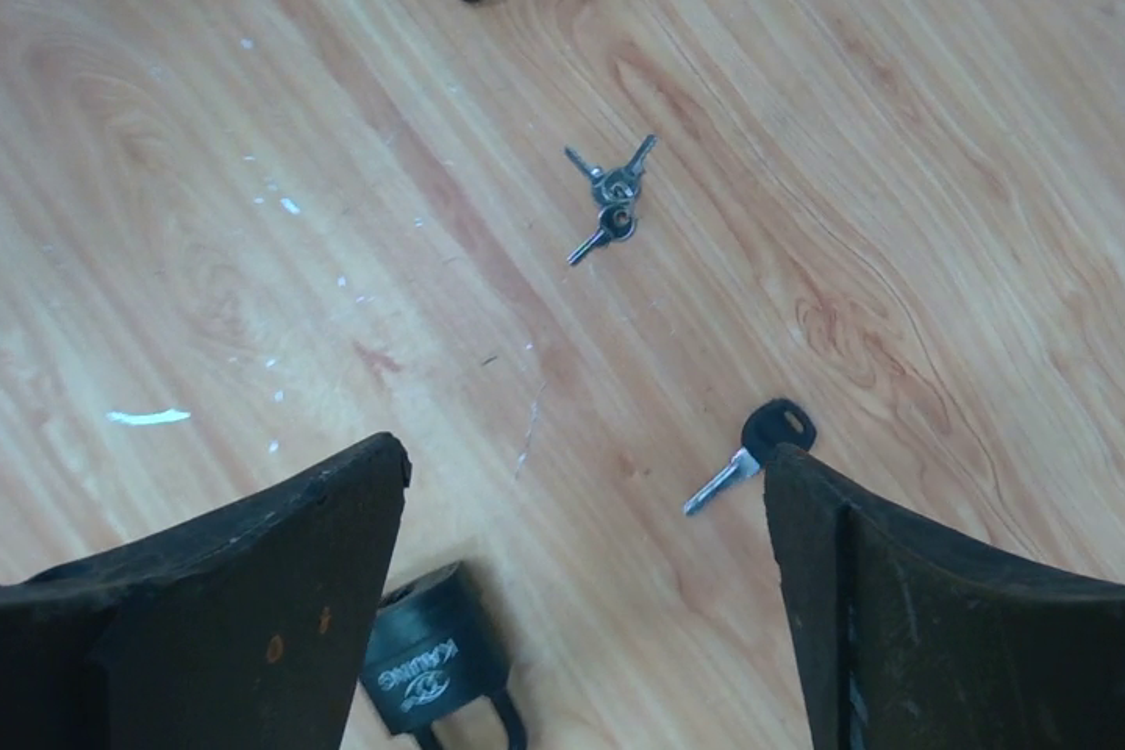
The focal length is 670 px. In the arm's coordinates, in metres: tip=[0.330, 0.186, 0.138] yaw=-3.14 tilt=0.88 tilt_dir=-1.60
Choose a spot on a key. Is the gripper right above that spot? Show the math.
Key: at (778, 422)
Spot straight below the gripper: (589, 416)
Error right in the picture ~ 0.077 m
Error up in the picture ~ -0.003 m
Picture right, in the arm's axes = (cos(yaw), sin(yaw)) = (cos(-3.14), sin(-3.14)) = (-1.000, -0.002)
Picture up, in the arm's axes = (-sin(yaw), cos(yaw)) = (0.002, -1.000)
Move = error right * picture right + error up * picture up = 0.077 * (-1.000, -0.002) + (-0.003) * (0.002, -1.000) = (-0.077, 0.003) m
New position = tip + move = (0.330, 0.186) + (-0.077, 0.003) = (0.253, 0.189) m
Length of the move = sqrt((-0.077)**2 + 0.003**2) = 0.077 m
Lined up (within 0.02 m)? 0.077 >= 0.02, so no
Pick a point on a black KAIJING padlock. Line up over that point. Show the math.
Black KAIJING padlock: at (433, 664)
Spot straight below the gripper: (589, 416)
Error right in the picture ~ -0.059 m
Error up in the picture ~ -0.093 m
Picture right, in the arm's axes = (cos(yaw), sin(yaw)) = (cos(-3.14), sin(-3.14)) = (-1.000, -0.002)
Picture up, in the arm's axes = (-sin(yaw), cos(yaw)) = (0.002, -1.000)
Move = error right * picture right + error up * picture up = -0.059 * (-1.000, -0.002) + (-0.093) * (0.002, -1.000) = (0.059, 0.093) m
New position = tip + move = (0.330, 0.186) + (0.059, 0.093) = (0.389, 0.279) m
Length of the move = sqrt(0.059**2 + 0.093**2) = 0.110 m
Lined up before moving (within 0.02 m)? 0.110 >= 0.02, so no
